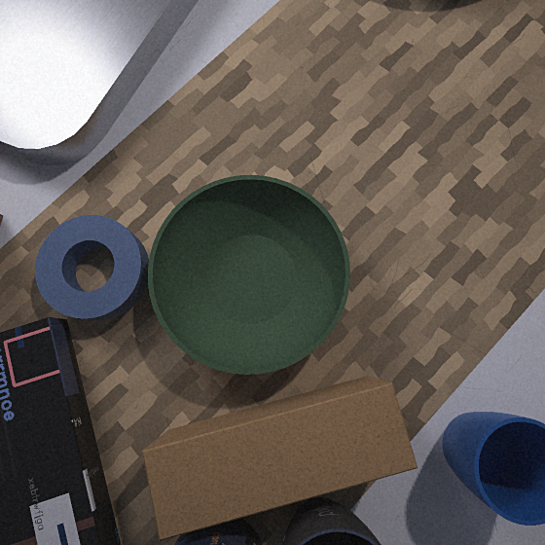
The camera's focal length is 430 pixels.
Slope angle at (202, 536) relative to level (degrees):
90 deg
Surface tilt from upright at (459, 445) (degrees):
4 deg
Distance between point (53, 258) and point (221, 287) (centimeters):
10 cm
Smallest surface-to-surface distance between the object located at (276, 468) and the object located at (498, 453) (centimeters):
3 cm
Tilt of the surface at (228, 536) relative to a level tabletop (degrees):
90 deg
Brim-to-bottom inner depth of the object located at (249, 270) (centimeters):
3 cm
